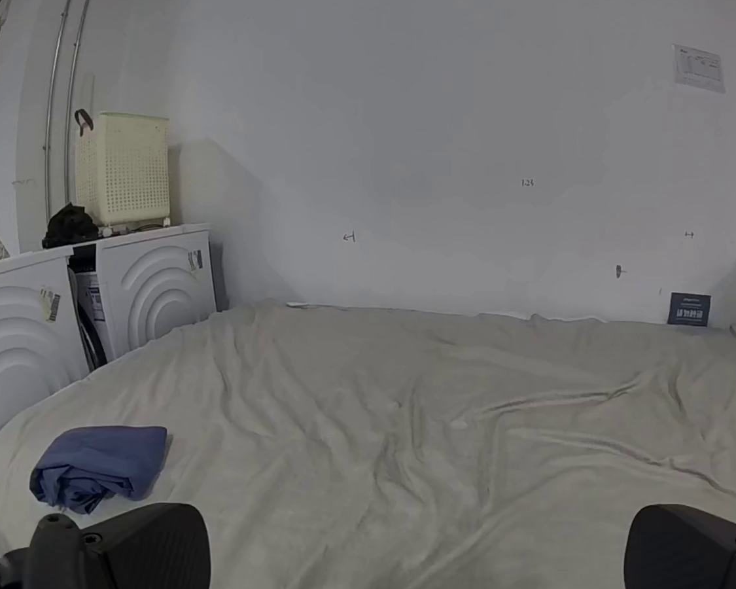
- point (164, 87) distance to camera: 1579 mm.
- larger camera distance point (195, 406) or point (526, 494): Point (195, 406).
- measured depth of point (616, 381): 633 mm.
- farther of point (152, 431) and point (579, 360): Point (579, 360).
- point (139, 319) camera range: 1136 mm.
